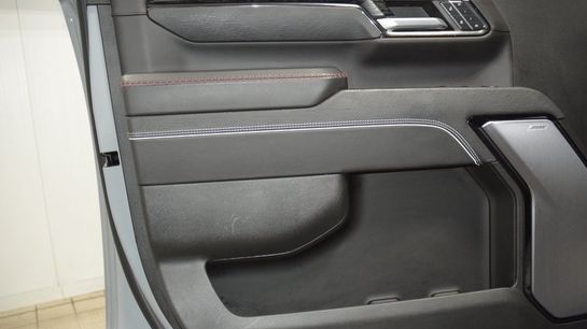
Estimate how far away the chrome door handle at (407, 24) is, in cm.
102.5
